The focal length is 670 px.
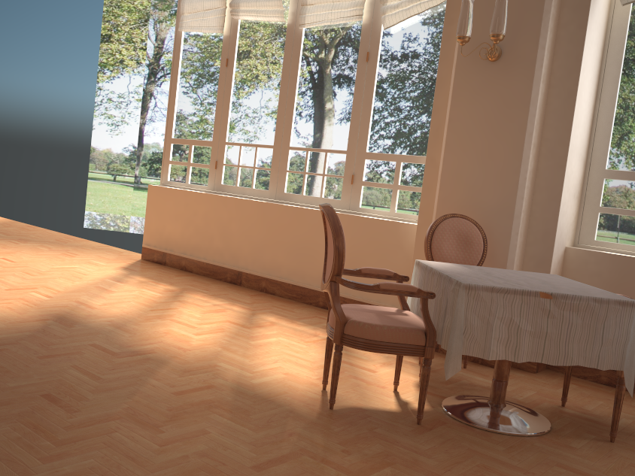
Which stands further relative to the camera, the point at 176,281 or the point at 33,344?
the point at 176,281

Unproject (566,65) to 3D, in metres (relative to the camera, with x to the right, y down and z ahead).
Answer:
(1.51, -1.05, 4.10)

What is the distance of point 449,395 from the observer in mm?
3516

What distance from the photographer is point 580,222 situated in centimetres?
438

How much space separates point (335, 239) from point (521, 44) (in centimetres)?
204

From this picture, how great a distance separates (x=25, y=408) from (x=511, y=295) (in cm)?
202

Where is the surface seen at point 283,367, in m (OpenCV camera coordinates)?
(-0.19, 0.71, 3.64)

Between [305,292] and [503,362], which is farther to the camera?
[305,292]

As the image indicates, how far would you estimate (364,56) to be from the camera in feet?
17.9

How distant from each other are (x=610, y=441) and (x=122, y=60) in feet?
37.8

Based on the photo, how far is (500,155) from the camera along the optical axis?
4197 millimetres

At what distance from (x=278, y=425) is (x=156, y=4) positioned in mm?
11385

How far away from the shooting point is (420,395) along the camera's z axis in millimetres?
2986

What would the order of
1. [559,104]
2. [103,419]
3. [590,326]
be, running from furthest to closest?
[559,104]
[590,326]
[103,419]

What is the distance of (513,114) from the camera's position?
4.15 m

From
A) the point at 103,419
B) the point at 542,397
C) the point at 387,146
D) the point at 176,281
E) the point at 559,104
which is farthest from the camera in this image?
the point at 176,281

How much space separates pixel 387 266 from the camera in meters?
5.12

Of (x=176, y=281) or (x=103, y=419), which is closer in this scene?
(x=103, y=419)

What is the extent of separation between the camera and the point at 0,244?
6.86m

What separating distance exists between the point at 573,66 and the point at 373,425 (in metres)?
2.54

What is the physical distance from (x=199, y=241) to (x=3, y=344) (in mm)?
3135

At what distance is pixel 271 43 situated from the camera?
6.11 meters

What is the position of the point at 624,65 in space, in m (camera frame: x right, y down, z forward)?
(1.91, -1.08, 4.24)
